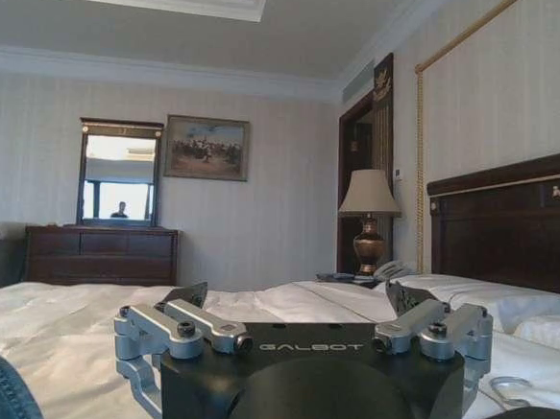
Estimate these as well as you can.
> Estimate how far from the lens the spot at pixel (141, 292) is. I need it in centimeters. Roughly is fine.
151
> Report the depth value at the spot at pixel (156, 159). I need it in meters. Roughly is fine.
3.58
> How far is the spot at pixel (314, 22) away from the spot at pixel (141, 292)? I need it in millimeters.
2417
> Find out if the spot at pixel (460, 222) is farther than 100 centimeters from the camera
yes
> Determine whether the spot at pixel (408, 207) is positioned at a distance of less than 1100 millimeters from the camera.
no
